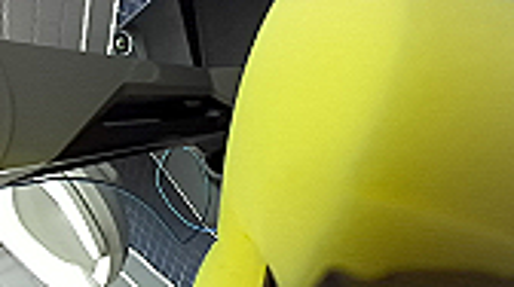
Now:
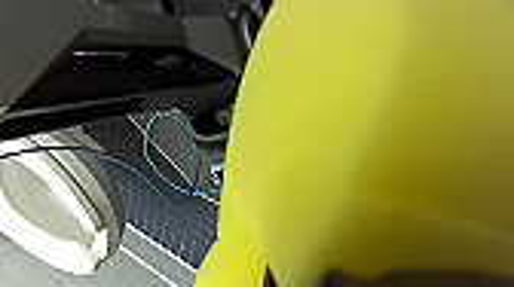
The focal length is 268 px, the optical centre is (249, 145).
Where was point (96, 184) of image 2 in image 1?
[105, 209]
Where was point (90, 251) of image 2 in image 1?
[90, 277]
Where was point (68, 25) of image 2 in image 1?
[108, 82]
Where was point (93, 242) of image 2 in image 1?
[94, 268]
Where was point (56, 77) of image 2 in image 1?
[91, 130]
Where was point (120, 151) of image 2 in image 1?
[132, 175]
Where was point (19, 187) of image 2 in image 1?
[31, 204]
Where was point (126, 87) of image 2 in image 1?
[153, 136]
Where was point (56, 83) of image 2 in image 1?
[91, 136]
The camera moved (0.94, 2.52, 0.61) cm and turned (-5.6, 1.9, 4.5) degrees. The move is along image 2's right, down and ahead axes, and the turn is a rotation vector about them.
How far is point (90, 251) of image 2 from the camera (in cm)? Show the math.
Same point in image 1: (90, 277)
Lens distortion: small
Corrected for the turn = (90, 277) rotated by (5.6, -1.9, -4.5) degrees = (95, 260)
Parallax in y = 260 - 251 = 9 px, too small to triangulate
Depth by eye: about 67.0 cm
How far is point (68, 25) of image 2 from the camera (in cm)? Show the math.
Same point in image 1: (108, 82)
Lens distortion: small
Corrected for the turn = (108, 82) rotated by (5.6, -1.9, -4.5) degrees = (87, 64)
Parallax in y = 64 - 25 = 39 px
Pixels from centre = 64 - 145 = -81 px
Depth = (focal length * move down - pixels from centre * move ahead) / parallax = (268 * 2.52 - (-81) * 0.61) / 39 = (675.36 - (-49.41)) / 39 = 724.77 / 39 = 18.6 cm
